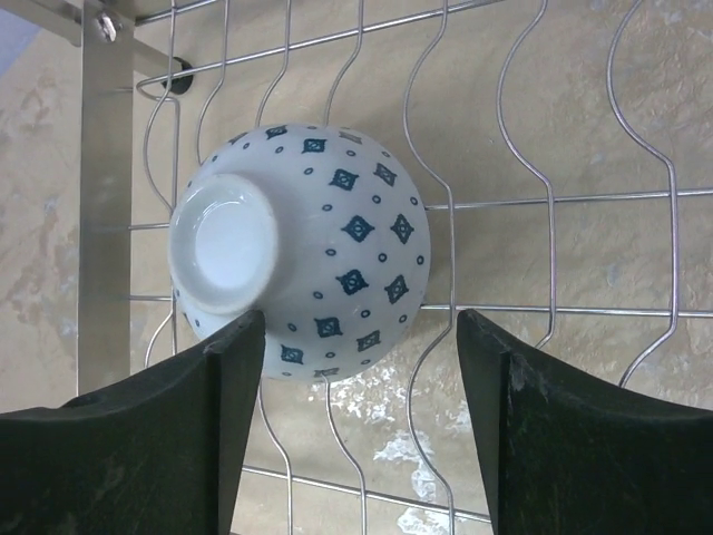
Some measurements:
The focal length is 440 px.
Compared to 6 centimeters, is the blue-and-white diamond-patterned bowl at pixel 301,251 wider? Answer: Yes
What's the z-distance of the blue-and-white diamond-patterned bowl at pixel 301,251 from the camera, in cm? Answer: Around 13.8 centimeters
